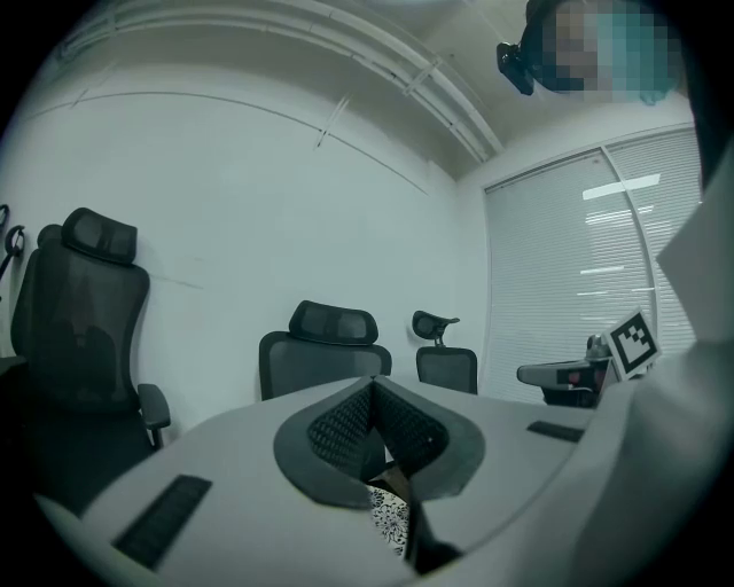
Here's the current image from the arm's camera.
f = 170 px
(1) Find the depth of the spot at pixel (x=459, y=235). Use cm.
Solution: 141.2 centimeters
(2) The spot at pixel (x=215, y=227) — depth? Use cm.
Solution: 55.5 centimeters
(3) Find the depth of the spot at pixel (x=454, y=357). Use cm.
Solution: 89.1 centimeters
(4) Do you think the spot at pixel (x=299, y=271) or the spot at pixel (x=419, y=140) is closer to the camera?
Solution: The spot at pixel (x=299, y=271)
